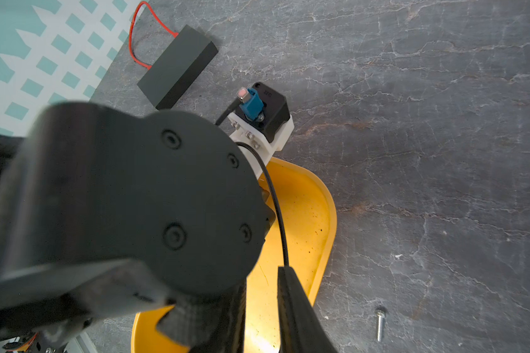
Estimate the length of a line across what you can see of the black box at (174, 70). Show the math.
Actual size ≈ 15.9 cm
Opposite edges: (149, 101), (204, 35)
Size in the image = √((204 - 149)² + (101 - 35)²) = 86 px
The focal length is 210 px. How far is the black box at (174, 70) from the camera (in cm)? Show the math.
Depth = focal length × actual size / size in the image = 210 × 15.9 / 86 = 38.8 cm
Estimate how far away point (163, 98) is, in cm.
39.6
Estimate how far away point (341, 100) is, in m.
0.289
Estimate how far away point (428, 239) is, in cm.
20.9
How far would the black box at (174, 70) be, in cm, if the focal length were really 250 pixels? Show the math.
Depth = focal length × actual size / size in the image = 250 × 15.9 / 86 = 46.2 cm
